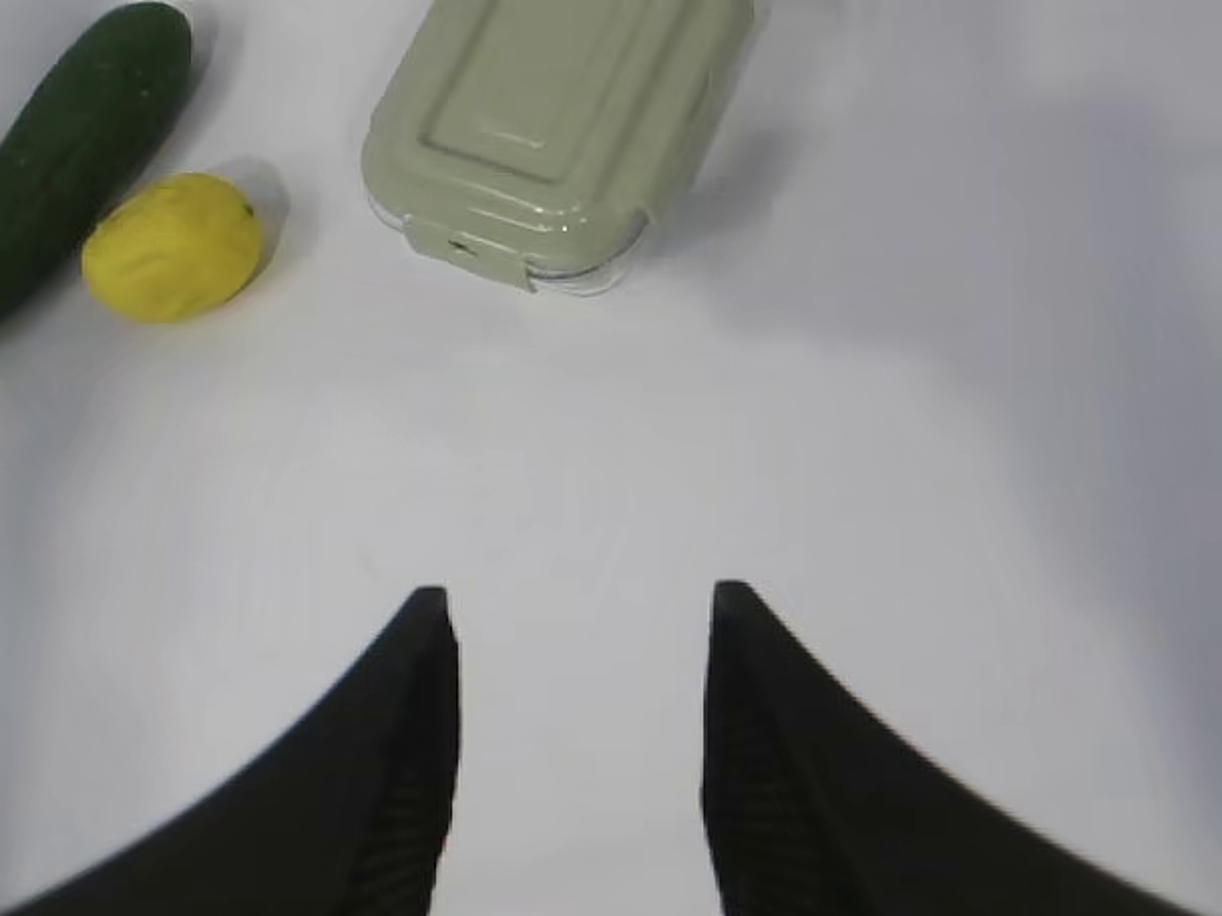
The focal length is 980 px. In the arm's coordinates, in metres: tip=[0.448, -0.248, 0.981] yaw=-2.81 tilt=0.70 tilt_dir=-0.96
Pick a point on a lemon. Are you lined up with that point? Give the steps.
Lemon: at (179, 250)
Spot straight below the gripper: (705, 673)
Offset right in the picture ≈ -0.182 m
Offset up in the picture ≈ 0.153 m
Picture right, in the arm's axes = (cos(yaw), sin(yaw)) = (cos(-2.81), sin(-2.81)) = (-0.946, -0.326)
Picture up, in the arm's axes = (-sin(yaw), cos(yaw)) = (0.326, -0.946)
Move = offset right * picture right + offset up * picture up = -0.182 * (-0.946, -0.326) + 0.153 * (0.326, -0.946) = (0.222, -0.085) m
Goal = tip + move = (0.448, -0.248) + (0.222, -0.085) = (0.670, -0.333) m
Distance to move = sqrt(0.222^2 + (-0.085)^2) = 0.238 m
Lined up (within 0.02 m)? 0.238 >= 0.02, so no
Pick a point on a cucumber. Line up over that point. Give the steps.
Cucumber: at (103, 109)
Spot straight below the gripper: (705, 673)
Offset right in the picture ≈ -0.227 m
Offset up in the picture ≈ 0.221 m
Picture right, in the arm's axes = (cos(yaw), sin(yaw)) = (cos(-2.81), sin(-2.81)) = (-0.946, -0.326)
Picture up, in the arm's axes = (-sin(yaw), cos(yaw)) = (0.326, -0.946)
Move = offset right * picture right + offset up * picture up = -0.227 * (-0.946, -0.326) + 0.221 * (0.326, -0.946) = (0.287, -0.135) m
Goal = tip + move = (0.448, -0.248) + (0.287, -0.135) = (0.735, -0.383) m
Distance to move = sqrt(0.287^2 + (-0.135)^2) = 0.317 m
Lined up before moving (within 0.02 m)? 0.317 >= 0.02, so no
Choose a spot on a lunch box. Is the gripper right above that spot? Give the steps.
Lunch box: at (541, 129)
Spot straight below the gripper: (705, 673)
Offset right in the picture ≈ -0.042 m
Offset up in the picture ≈ 0.172 m
Picture right, in the arm's axes = (cos(yaw), sin(yaw)) = (cos(-2.81), sin(-2.81)) = (-0.946, -0.326)
Picture up, in the arm's axes = (-sin(yaw), cos(yaw)) = (0.326, -0.946)
Move = offset right * picture right + offset up * picture up = -0.042 * (-0.946, -0.326) + 0.172 * (0.326, -0.946) = (0.096, -0.149) m
Goal = tip + move = (0.448, -0.248) + (0.096, -0.149) = (0.544, -0.397) m
Distance to move = sqrt(0.096^2 + (-0.149)^2) = 0.177 m
Lined up (within 0.02 m)? 0.177 >= 0.02, so no
